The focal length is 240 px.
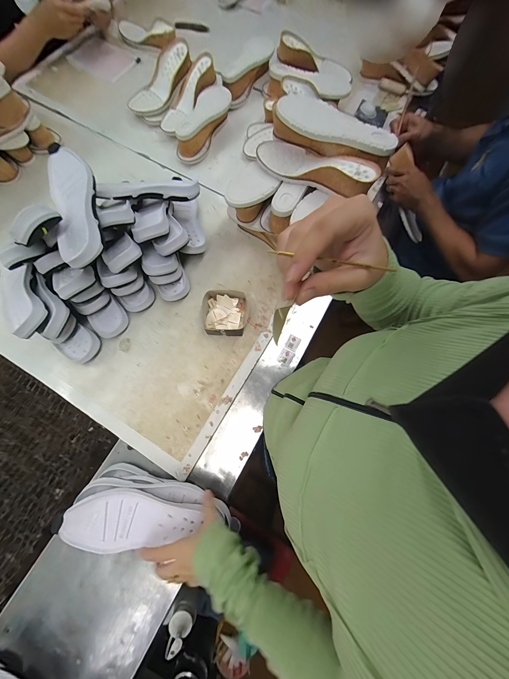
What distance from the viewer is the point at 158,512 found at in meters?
0.416

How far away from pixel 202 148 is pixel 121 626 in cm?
114.5

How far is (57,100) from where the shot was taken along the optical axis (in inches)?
31.11

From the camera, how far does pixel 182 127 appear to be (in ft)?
2.172

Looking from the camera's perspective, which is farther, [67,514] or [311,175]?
[311,175]

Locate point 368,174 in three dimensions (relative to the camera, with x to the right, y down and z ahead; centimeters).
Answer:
(21.9, -31.8, 46.7)

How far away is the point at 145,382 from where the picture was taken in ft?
1.803

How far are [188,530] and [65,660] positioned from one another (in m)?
0.342

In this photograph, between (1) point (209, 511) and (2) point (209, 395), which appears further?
(2) point (209, 395)

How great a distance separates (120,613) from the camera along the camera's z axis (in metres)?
0.450

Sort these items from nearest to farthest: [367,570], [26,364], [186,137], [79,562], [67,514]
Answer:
[367,570]
[67,514]
[79,562]
[26,364]
[186,137]

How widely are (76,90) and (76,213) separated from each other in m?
0.764

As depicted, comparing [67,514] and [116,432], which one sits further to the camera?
[116,432]

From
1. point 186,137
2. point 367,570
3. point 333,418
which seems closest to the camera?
point 367,570

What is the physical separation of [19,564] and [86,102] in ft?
4.140

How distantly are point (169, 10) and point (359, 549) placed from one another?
5.473ft

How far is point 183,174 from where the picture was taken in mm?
711

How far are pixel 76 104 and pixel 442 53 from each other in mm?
1178

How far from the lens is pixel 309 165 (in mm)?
533

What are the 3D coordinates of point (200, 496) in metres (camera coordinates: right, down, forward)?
(-0.101, 0.292, 0.452)

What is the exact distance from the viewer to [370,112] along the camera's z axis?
77.4 centimetres

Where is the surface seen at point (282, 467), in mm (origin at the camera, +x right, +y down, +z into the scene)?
(30, 137, 260)

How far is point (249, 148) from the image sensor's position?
72.3 cm
